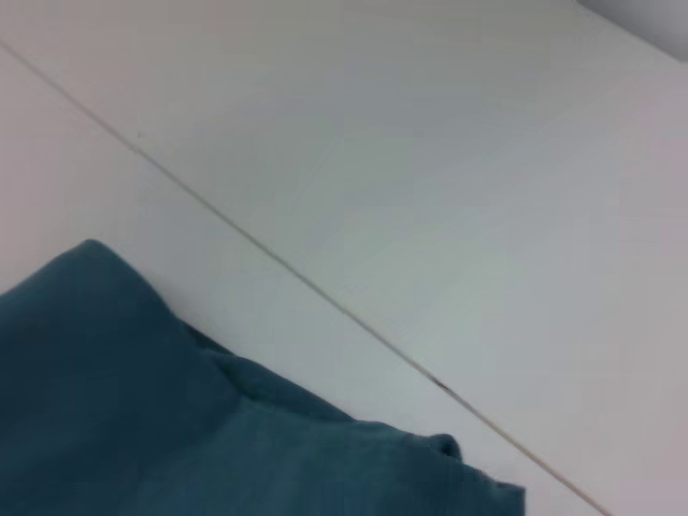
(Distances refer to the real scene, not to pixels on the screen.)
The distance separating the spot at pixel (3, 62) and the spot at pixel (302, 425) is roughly 35.3 cm.
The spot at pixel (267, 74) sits 54.7 cm from the camera.
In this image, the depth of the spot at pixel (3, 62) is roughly 47.5 cm.
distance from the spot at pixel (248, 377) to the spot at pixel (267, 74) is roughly 30.3 cm
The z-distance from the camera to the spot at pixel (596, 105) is 65.3 cm.
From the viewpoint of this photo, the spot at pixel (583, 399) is 39.6 cm away.
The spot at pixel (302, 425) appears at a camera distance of 32.4 cm.
